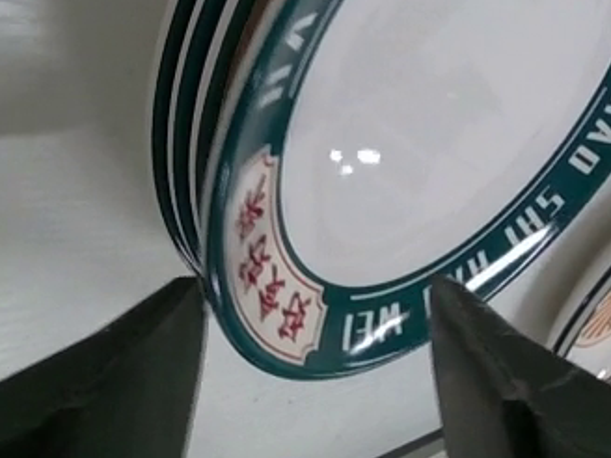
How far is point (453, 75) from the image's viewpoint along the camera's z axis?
0.203 meters

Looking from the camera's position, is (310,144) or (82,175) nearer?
(82,175)

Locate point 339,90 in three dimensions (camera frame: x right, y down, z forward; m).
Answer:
(0.009, -0.035, 0.181)

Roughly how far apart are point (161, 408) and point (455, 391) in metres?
0.050

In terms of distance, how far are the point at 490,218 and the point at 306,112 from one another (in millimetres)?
96

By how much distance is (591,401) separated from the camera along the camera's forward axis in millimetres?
82

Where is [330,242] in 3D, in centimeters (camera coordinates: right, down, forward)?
(0.7, 0.4, 20.9)

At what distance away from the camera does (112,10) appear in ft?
0.473

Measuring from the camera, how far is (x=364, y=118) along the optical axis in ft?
0.632

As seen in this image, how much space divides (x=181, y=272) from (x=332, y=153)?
0.179ft

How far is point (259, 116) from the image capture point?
127 millimetres

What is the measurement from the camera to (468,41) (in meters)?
0.197

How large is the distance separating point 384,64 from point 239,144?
0.070 meters

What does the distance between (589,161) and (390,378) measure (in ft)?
0.487

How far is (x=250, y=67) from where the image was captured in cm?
12.1

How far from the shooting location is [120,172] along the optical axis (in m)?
0.172

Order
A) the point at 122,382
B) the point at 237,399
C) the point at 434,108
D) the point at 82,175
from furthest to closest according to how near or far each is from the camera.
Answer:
the point at 237,399
the point at 434,108
the point at 82,175
the point at 122,382

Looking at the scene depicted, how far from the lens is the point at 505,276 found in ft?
0.837

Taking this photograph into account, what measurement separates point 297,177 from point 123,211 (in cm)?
4.4

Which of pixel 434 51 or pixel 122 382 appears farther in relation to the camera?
pixel 434 51

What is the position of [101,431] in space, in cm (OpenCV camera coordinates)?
(-2.6, 2.6, 9.4)

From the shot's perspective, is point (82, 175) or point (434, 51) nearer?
point (82, 175)

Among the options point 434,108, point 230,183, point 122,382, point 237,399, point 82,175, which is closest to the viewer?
point 122,382
